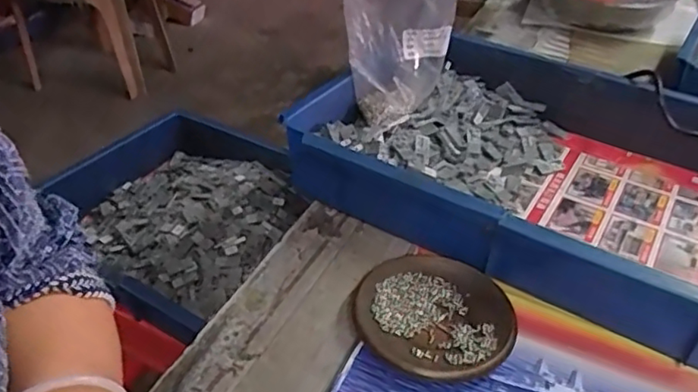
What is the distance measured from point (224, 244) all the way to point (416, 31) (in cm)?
31.2

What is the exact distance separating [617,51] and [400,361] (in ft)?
2.333

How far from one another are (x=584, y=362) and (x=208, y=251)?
412 mm

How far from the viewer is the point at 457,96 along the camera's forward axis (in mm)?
642

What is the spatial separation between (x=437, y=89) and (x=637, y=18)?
1.374 ft

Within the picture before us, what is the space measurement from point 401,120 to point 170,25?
92.89 inches

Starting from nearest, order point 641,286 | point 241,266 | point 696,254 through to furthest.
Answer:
point 641,286
point 696,254
point 241,266

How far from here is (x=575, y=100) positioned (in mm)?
642

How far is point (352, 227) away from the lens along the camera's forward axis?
1.760 ft

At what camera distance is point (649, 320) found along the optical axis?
0.411 metres

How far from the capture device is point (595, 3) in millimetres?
887

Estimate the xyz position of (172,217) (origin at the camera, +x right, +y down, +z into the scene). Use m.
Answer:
(-0.210, 0.025, 0.710)

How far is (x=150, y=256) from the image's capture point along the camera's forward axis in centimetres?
67.8

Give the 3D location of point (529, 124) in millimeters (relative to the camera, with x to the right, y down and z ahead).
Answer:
(199, -79, 663)

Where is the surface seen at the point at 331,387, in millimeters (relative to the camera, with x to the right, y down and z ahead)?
(-11, 127, 395)

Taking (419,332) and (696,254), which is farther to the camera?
(696,254)

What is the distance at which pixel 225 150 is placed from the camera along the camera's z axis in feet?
2.817

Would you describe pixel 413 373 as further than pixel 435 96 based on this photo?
No

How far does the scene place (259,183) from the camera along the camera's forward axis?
77.5 cm

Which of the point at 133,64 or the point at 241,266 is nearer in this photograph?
the point at 241,266

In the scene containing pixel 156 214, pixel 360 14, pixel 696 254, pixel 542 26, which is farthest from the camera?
pixel 542 26

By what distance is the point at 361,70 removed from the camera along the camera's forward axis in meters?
0.600

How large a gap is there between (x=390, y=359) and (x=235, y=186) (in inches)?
16.64
